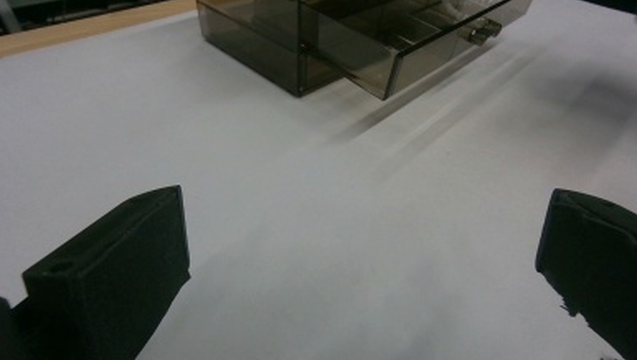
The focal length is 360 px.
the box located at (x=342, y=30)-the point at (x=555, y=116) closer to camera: box located at (x=342, y=30)
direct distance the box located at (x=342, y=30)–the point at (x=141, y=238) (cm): 19.1
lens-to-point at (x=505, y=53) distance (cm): 35.0
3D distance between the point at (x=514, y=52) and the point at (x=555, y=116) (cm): 11.3
